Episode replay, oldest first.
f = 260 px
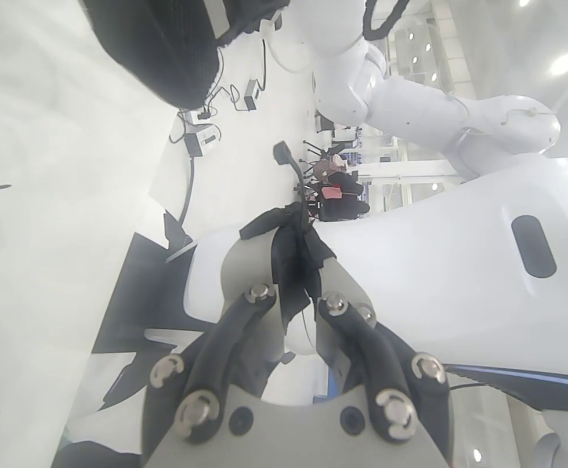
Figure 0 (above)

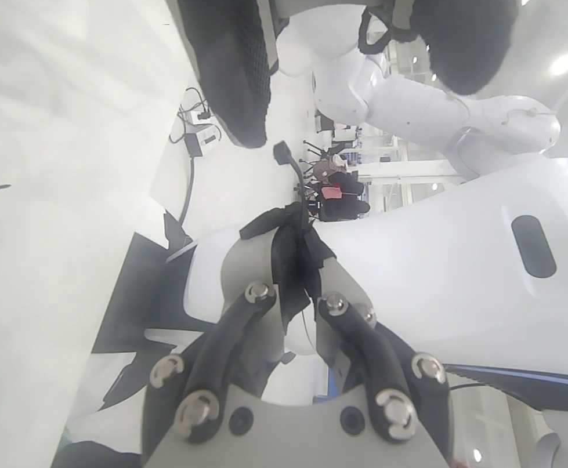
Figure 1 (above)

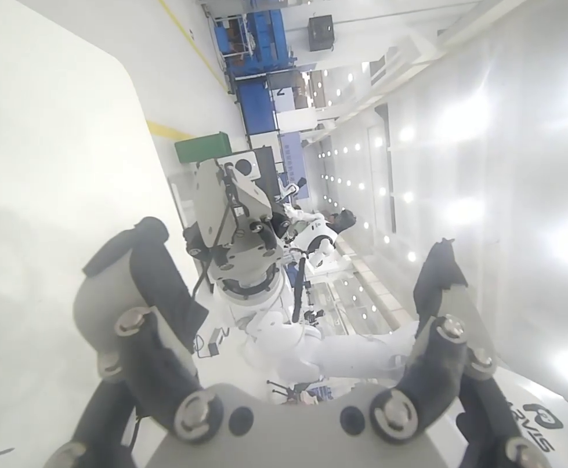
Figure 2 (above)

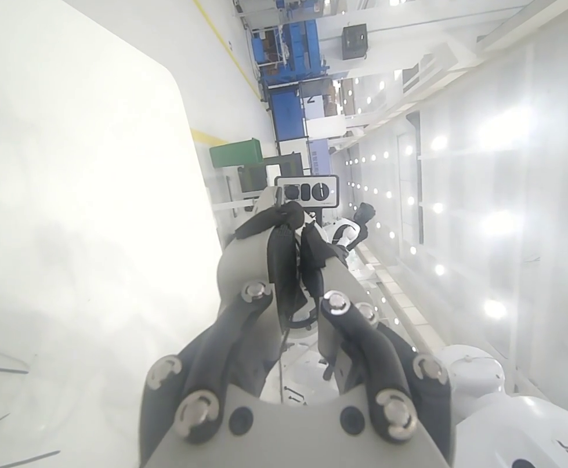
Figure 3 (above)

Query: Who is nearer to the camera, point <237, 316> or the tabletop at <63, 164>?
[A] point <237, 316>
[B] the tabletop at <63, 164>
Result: [A] point <237, 316>
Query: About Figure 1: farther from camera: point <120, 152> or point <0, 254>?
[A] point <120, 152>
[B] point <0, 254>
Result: [A] point <120, 152>
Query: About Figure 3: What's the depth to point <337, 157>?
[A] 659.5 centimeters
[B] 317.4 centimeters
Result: [A] 659.5 centimeters
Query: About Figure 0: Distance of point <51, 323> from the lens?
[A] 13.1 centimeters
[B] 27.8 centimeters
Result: [B] 27.8 centimeters
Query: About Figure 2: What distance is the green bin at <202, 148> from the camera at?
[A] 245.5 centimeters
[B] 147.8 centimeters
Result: [A] 245.5 centimeters
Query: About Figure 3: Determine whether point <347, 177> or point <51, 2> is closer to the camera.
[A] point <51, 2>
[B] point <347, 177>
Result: [A] point <51, 2>
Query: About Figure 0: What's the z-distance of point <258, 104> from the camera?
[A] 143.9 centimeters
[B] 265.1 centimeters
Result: [B] 265.1 centimeters
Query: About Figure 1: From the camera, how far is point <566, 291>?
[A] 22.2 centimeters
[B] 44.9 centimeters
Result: [A] 22.2 centimeters
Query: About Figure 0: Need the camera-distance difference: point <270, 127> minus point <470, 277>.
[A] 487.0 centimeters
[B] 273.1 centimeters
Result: [B] 273.1 centimeters
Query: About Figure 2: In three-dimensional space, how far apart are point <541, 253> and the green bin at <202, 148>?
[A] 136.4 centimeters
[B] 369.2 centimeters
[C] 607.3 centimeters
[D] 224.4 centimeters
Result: [B] 369.2 centimeters
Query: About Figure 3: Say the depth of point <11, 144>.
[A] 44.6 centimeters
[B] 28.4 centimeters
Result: [B] 28.4 centimeters
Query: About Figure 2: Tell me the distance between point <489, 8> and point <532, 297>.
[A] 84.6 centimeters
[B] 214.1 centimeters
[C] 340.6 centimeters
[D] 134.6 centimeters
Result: [C] 340.6 centimeters
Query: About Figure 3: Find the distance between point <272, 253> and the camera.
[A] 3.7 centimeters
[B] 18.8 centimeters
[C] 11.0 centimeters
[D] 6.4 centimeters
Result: [C] 11.0 centimeters
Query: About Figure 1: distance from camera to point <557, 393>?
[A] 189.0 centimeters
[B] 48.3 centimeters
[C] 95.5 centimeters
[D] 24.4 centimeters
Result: [D] 24.4 centimeters
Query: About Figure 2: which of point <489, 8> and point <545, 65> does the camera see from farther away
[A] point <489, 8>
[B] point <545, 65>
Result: [A] point <489, 8>
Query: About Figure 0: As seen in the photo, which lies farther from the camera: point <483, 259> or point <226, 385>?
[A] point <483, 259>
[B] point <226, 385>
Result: [A] point <483, 259>
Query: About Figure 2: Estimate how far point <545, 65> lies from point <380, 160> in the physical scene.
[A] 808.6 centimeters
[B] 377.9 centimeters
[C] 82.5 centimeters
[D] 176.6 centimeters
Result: [B] 377.9 centimeters
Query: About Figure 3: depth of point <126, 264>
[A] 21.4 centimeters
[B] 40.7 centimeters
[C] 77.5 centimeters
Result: [B] 40.7 centimeters
